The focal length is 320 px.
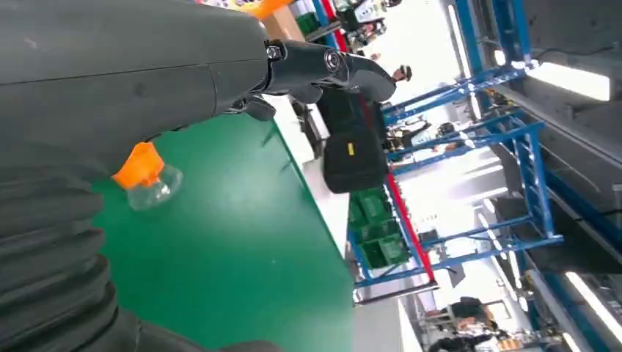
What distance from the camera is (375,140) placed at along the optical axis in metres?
1.143

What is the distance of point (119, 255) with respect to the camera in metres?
0.297
